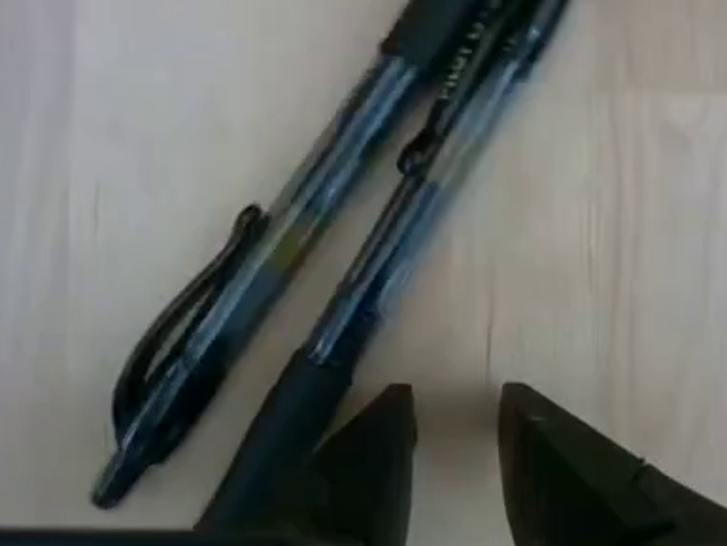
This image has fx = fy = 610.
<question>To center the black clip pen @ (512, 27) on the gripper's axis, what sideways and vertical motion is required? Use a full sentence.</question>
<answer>The sideways and vertical offset from the gripper's axis to the black clip pen @ (512, 27) is 0.8 cm right and 6.5 cm up.</answer>
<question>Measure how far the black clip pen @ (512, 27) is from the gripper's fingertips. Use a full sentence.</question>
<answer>The separation between the fingertips and the black clip pen @ (512, 27) measures 6.7 cm.</answer>
